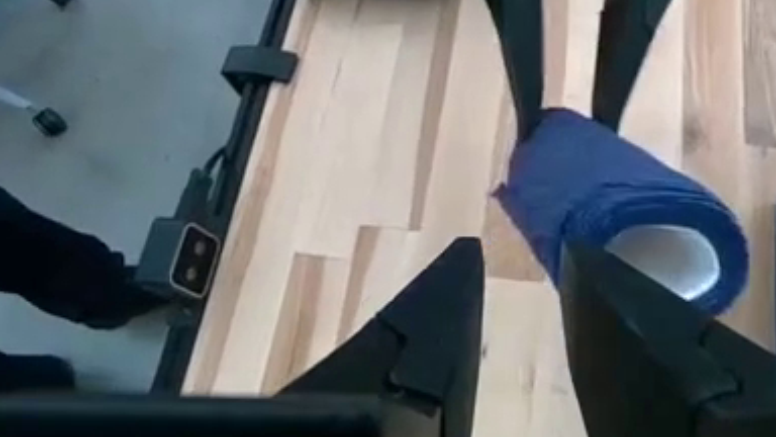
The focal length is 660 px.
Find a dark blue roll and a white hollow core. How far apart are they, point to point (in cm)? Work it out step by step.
Dark blue roll: pixel (591, 191), depth: about 13.8 cm
White hollow core: pixel (667, 251), depth: about 13.4 cm
Difference in the image plane: about 1.9 cm
Depth difference = 13.8 - 13.4 = 0.4 cm
Distance = sqrt(difference in the image plane^2 + depth difference^2) = sqrt(1.9^2 + 0.4^2) = 1.9 cm
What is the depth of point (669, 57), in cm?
50.5
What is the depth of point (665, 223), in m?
0.13
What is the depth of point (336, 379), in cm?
6.0
